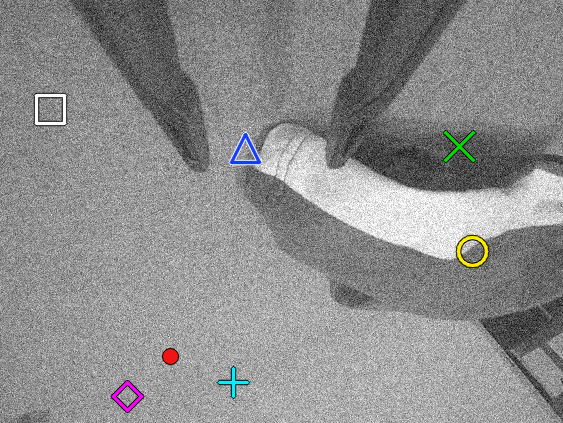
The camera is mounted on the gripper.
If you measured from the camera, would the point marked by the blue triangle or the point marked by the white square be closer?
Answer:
the point marked by the white square
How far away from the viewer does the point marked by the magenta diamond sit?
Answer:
20.8in
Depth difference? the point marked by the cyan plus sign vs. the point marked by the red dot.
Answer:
12.5in
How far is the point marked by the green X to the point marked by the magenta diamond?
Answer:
25.0in
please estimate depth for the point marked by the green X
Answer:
7.8in
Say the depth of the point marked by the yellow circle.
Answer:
5.6in
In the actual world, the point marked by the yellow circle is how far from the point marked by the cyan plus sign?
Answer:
22.5in
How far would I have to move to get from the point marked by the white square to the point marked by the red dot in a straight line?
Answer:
9.5in
